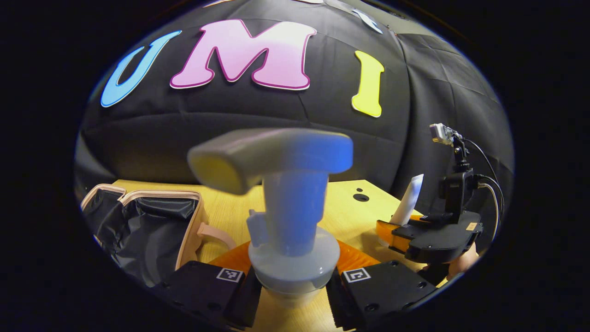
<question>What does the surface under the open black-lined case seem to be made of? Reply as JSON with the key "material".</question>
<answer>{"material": "wood"}</answer>
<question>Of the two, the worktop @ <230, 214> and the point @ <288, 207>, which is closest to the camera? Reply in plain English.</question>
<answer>Looking at the worktop @ <230, 214> and the point @ <288, 207>, the camera sits closer to the point @ <288, 207>.</answer>
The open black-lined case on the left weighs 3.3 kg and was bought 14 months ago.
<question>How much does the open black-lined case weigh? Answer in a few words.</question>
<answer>3.3 kg</answer>
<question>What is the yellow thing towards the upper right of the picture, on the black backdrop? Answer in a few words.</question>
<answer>The letter I</answer>
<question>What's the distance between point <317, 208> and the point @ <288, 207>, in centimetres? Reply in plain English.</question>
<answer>Point <317, 208> and the point @ <288, 207> sit about 1.5 cm from each other.</answer>
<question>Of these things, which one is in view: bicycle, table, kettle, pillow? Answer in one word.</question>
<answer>Table</answer>
